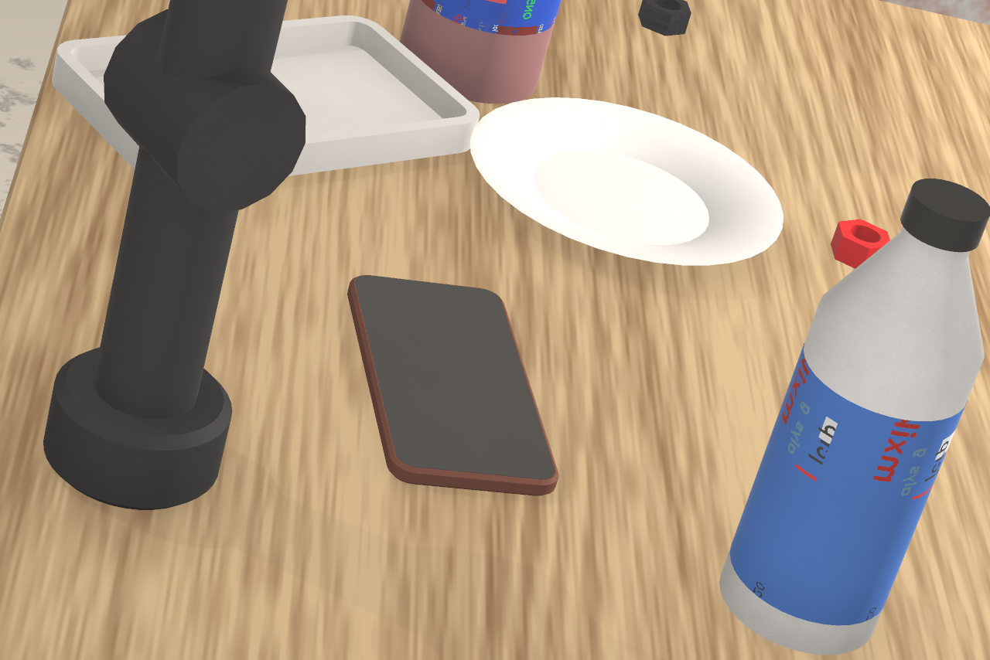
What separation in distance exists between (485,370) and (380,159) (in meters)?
0.19

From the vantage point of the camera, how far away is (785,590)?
1.01m

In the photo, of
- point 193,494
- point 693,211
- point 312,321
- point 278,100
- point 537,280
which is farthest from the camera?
point 693,211

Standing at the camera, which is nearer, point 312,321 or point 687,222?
point 312,321

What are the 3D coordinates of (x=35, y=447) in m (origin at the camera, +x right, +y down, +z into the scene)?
(-0.177, 0.045, 1.011)

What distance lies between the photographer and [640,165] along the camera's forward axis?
1.33 m

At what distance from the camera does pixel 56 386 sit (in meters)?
0.99

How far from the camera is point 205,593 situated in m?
0.96

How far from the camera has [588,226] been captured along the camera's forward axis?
126.3 centimetres

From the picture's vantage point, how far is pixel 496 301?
1.17 metres

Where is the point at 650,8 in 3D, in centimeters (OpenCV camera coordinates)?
(8.7, -18.1, 148.1)

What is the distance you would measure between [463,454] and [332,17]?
0.37 meters

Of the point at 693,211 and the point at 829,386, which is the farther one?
the point at 693,211

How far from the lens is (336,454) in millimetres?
1056

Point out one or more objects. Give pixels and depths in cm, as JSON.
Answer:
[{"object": "nut", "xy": [665, 16], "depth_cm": 147.9}, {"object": "plate", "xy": [626, 181], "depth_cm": 131.2}]

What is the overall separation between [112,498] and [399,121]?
14.84 inches

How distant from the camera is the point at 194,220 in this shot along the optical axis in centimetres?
94.0

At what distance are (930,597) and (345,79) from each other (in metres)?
0.43
